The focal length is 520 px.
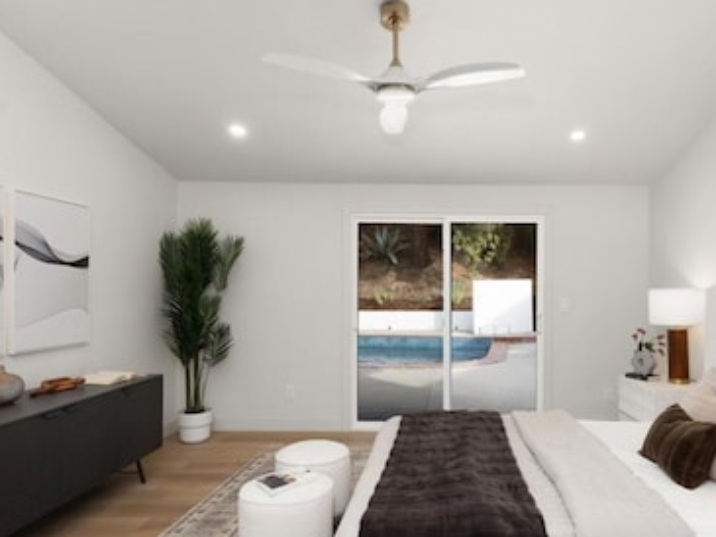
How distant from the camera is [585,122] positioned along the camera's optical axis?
12.4 ft

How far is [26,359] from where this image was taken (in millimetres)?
3618

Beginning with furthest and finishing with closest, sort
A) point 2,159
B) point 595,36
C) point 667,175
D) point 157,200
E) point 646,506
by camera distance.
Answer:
point 157,200 > point 667,175 > point 2,159 > point 595,36 > point 646,506

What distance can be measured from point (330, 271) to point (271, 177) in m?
1.02

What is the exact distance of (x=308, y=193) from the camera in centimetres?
523

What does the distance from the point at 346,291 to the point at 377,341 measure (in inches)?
23.1

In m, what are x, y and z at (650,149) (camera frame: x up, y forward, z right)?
(0.98, 4.03, 2.40)

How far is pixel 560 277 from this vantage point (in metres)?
4.77

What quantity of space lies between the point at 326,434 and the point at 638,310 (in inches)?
126

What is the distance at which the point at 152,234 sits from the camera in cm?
498

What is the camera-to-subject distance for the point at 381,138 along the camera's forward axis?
4.30 metres

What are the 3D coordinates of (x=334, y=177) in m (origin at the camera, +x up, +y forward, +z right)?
(0.83, 5.06, -0.17)

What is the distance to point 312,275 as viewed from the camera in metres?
5.19

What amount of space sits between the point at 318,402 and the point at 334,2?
11.4ft

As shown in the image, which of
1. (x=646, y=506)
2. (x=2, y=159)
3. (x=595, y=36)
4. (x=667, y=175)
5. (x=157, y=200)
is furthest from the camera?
(x=157, y=200)

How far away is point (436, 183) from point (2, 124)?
3.13 m

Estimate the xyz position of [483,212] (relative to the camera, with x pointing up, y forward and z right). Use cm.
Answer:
(53, 496, 123)

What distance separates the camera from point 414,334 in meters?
5.11

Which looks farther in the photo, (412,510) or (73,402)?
(73,402)

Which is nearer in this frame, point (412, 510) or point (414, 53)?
point (412, 510)

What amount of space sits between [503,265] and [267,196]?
234 centimetres

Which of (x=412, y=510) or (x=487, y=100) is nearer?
(x=412, y=510)

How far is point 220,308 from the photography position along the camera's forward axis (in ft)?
17.3
